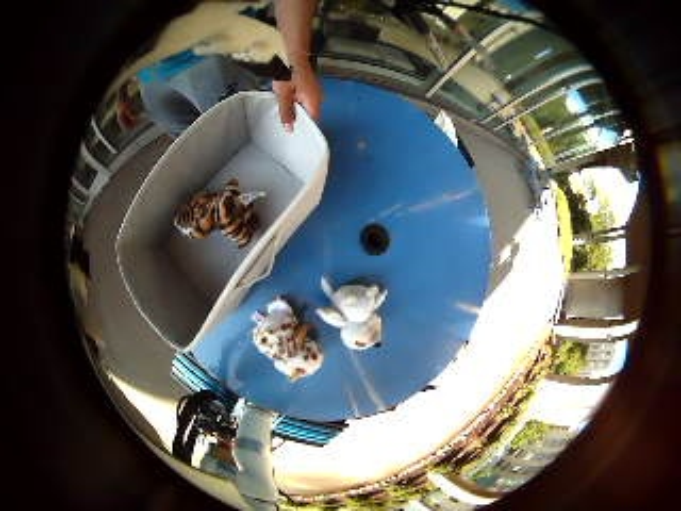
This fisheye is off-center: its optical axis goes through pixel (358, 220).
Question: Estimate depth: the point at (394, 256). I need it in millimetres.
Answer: Roughly 376 mm

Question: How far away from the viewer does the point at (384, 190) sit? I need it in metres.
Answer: Roughly 0.385 m

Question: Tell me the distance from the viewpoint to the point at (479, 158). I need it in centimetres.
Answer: Roughly 175.3 cm

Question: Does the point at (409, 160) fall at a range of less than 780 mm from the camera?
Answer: Yes

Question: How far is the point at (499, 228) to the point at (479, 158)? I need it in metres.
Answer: Roughly 1.016 m

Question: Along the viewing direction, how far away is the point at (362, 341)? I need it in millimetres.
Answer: Roughly 259 mm

